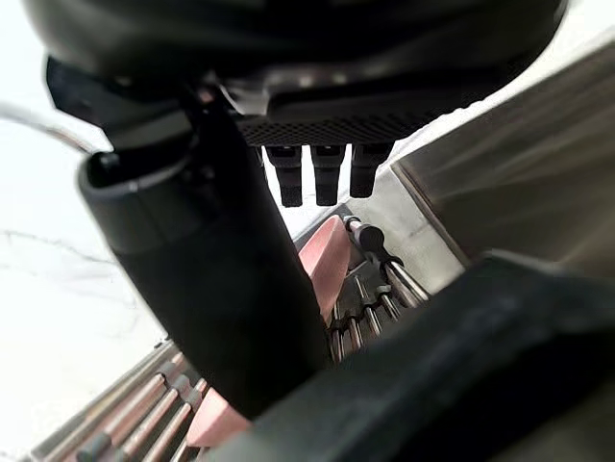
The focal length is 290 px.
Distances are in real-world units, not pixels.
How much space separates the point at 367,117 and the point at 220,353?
0.205 ft

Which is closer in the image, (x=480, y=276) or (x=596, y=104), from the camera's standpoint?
(x=480, y=276)

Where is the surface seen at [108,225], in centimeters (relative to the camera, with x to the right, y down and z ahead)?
(-3.7, -0.2, 5.3)

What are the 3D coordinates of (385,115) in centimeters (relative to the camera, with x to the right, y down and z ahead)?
(1.6, -2.6, 6.3)

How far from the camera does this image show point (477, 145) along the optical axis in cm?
19.6

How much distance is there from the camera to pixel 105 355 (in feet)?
1.772

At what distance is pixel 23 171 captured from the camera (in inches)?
20.23

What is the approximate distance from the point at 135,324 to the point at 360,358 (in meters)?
0.598

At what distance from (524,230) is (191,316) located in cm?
20.2

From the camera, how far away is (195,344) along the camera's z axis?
0.064m

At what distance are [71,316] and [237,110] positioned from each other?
0.666 meters

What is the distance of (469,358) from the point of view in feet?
0.138

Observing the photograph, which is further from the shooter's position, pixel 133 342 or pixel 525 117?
pixel 133 342

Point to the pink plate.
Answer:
[323,255]

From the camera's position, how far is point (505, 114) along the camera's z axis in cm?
17.6

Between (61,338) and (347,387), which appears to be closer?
(347,387)

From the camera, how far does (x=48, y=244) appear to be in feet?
1.732

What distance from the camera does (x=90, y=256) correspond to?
1.715 ft
